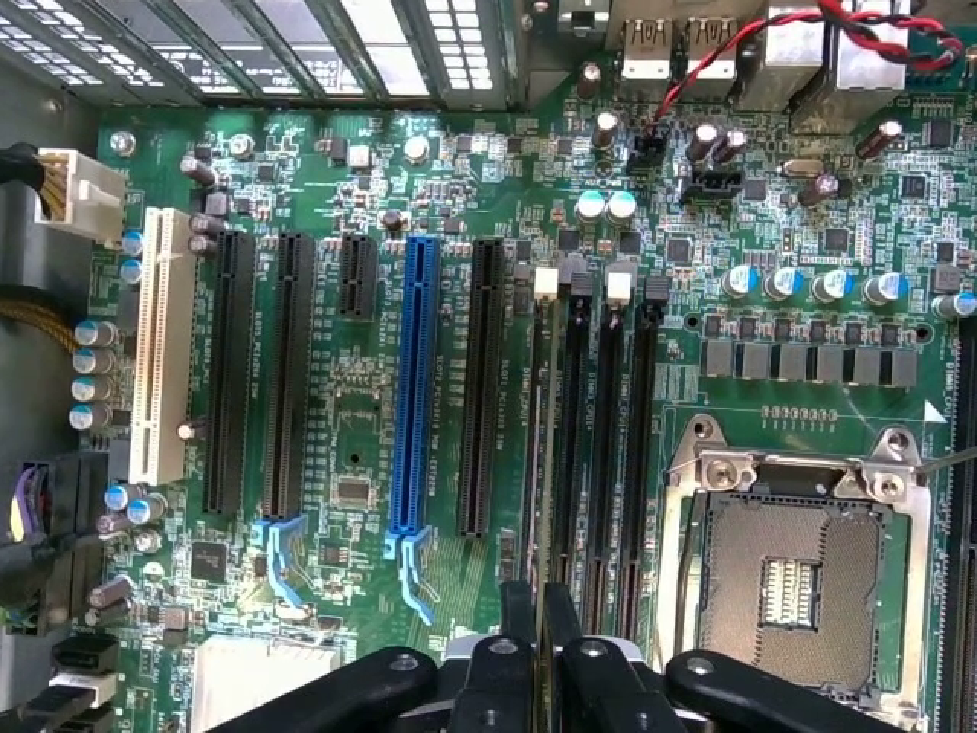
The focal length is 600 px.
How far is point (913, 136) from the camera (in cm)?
17.8
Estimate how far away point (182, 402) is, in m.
0.194
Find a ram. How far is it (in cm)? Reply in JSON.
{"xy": [535, 443], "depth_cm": 18.7}
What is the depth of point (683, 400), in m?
0.184
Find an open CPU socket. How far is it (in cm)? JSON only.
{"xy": [794, 570], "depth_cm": 17.9}
